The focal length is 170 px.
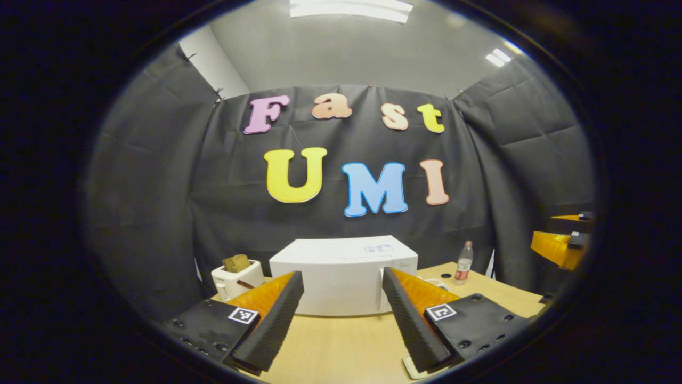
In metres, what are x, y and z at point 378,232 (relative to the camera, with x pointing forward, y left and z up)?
(0.893, -0.198, -0.229)

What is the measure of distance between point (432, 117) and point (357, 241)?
3.807 feet

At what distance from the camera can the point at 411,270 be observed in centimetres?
43.0

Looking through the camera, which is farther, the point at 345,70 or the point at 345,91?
the point at 345,70

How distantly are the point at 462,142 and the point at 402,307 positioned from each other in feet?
4.370

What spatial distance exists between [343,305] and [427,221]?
717mm

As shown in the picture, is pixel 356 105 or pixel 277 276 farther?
pixel 356 105

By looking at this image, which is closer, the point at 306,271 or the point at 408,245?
the point at 306,271

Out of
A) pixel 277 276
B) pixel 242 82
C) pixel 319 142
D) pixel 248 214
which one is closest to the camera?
pixel 277 276

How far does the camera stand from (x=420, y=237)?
2.888ft

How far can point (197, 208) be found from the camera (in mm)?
739

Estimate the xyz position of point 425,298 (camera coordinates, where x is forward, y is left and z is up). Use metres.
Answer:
(0.077, -0.053, -0.073)

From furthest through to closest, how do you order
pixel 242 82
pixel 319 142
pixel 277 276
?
pixel 242 82, pixel 319 142, pixel 277 276

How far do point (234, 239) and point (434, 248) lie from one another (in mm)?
1160

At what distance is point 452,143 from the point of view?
1.004 m

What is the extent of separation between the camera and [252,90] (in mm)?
2018

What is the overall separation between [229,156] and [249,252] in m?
0.649

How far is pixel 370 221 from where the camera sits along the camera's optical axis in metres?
0.901

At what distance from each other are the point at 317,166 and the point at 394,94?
906 mm

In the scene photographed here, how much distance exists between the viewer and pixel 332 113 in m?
0.988

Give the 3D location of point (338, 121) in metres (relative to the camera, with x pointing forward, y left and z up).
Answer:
(0.973, 0.019, 0.524)

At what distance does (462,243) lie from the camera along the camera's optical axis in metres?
0.844

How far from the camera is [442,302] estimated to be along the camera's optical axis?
0.068 metres
